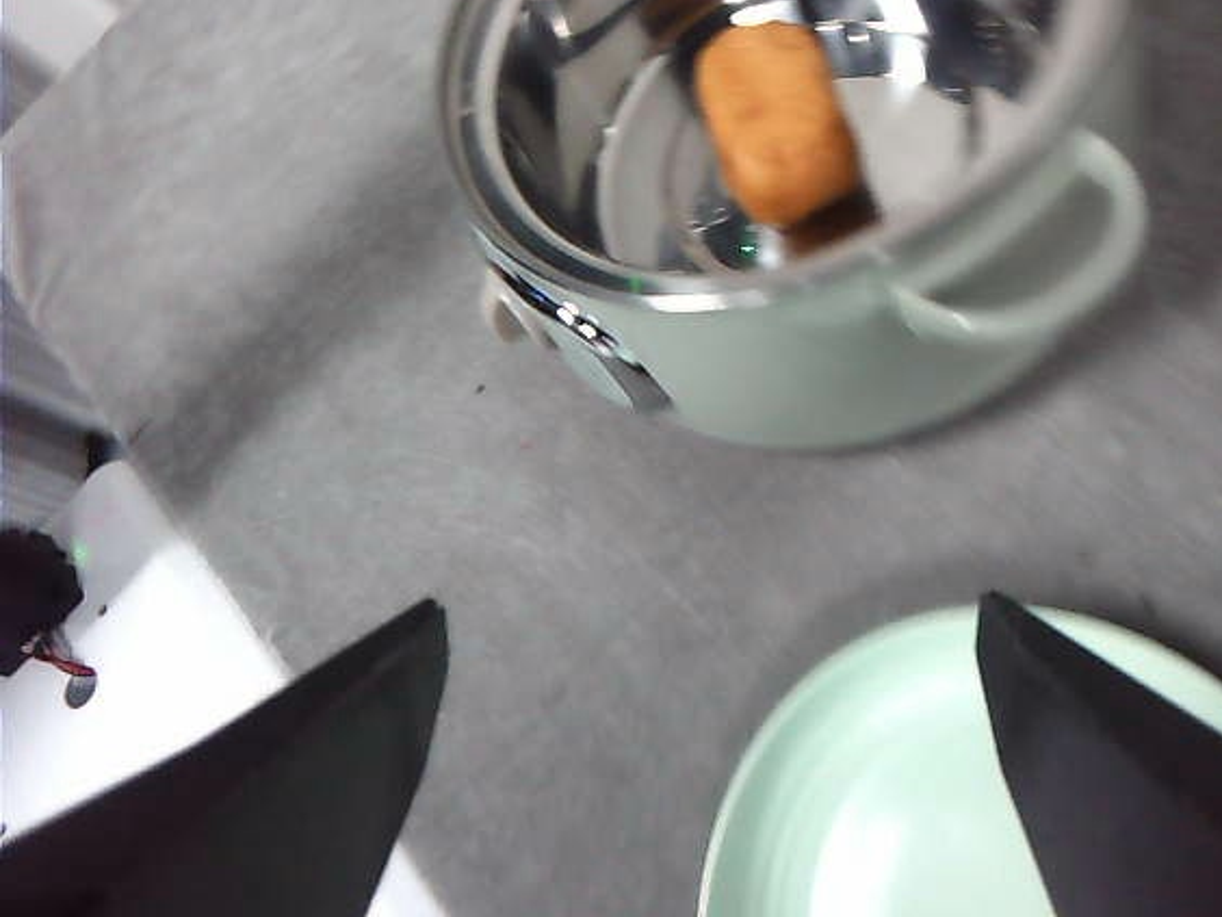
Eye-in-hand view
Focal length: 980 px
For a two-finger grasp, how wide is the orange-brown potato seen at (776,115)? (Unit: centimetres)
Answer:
About 4.7 centimetres.
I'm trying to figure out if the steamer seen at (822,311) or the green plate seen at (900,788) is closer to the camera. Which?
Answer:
It's the steamer.
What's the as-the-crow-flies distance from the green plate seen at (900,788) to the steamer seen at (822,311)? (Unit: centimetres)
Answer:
16.7 centimetres
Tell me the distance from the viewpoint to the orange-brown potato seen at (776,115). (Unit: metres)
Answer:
Roughly 0.345 metres.
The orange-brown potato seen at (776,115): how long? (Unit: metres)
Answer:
That's around 0.079 metres.
